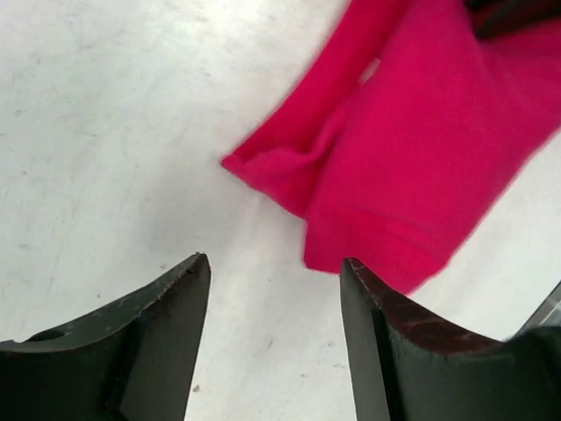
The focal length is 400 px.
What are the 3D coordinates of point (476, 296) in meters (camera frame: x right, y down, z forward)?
(0.143, 0.063, 0.284)

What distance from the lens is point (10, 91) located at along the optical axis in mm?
205

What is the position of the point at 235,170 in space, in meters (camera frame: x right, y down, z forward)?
(-0.024, -0.021, 0.214)

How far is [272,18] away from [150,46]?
0.209 feet

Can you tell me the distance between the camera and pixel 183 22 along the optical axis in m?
0.201

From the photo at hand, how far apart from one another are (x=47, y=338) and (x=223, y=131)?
16.3 centimetres

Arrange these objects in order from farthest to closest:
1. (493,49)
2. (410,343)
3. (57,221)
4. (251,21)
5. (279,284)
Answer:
(279,284), (57,221), (251,21), (493,49), (410,343)

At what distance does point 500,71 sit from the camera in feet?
0.581

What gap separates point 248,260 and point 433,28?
16.4 cm

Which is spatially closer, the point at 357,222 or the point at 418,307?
the point at 418,307

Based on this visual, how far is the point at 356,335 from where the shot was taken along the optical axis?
114 mm

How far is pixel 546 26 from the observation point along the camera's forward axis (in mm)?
171

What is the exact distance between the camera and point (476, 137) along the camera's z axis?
0.184m

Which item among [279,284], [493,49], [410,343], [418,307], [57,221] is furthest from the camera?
[279,284]

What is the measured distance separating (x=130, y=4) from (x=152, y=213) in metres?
0.110

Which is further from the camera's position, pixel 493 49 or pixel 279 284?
pixel 279 284

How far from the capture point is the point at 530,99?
0.179 metres

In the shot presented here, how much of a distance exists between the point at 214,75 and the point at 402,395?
0.608ft

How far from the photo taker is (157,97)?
21.3 centimetres

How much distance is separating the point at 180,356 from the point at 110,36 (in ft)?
0.537

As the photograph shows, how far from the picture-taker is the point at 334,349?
290 mm

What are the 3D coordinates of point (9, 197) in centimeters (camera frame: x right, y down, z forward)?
(-15.2, -0.7, 22.5)

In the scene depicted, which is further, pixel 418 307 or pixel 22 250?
pixel 22 250
